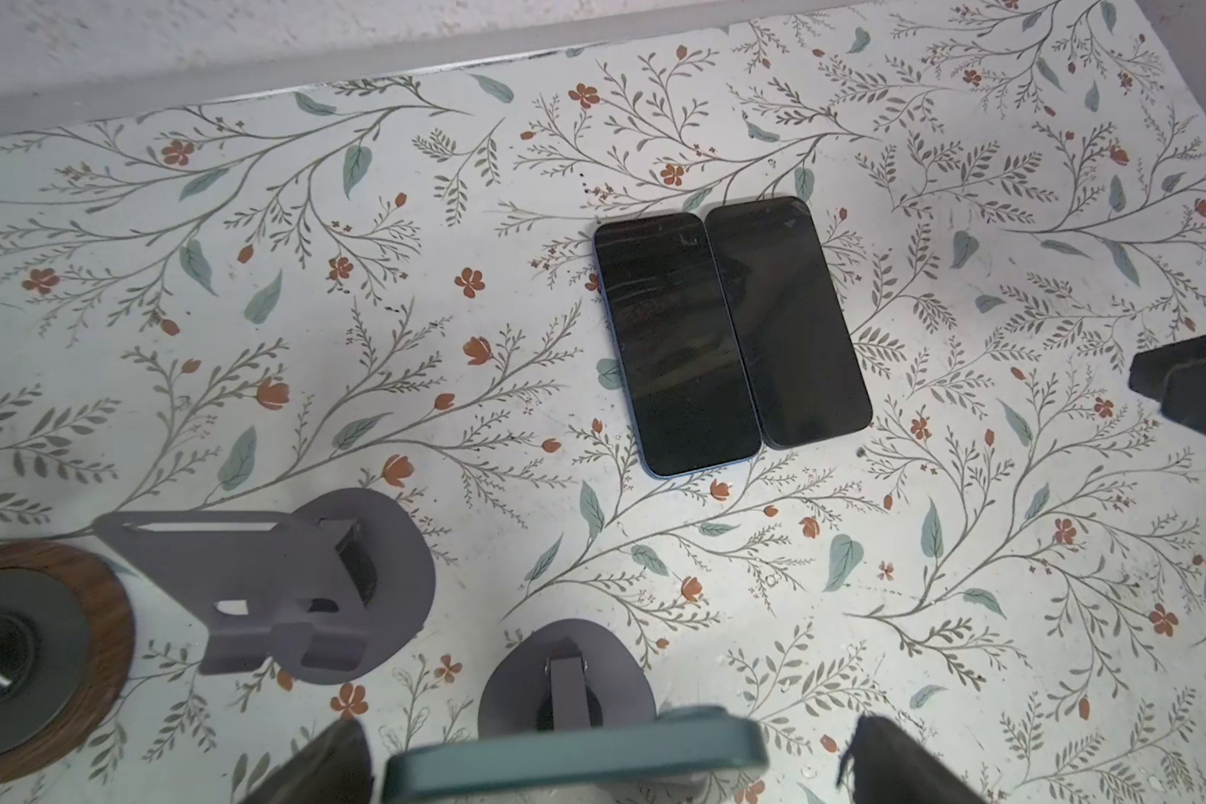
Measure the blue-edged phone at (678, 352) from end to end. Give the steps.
True span ≈ 14.5 cm
Edges: (647, 218), (706, 468)
Span in the image = √((706 - 647)² + (468 - 218)²) = 257 px
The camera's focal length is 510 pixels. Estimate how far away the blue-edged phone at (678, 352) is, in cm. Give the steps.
Depth = focal length × true span / span in the image = 510 × 14.5 / 257 = 28.8 cm
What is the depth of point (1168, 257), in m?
0.378
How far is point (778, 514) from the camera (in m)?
0.293
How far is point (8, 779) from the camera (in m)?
0.218
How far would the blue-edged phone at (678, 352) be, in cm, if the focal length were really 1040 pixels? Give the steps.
Depth = focal length × true span / span in the image = 1040 × 14.5 / 257 = 58.7 cm
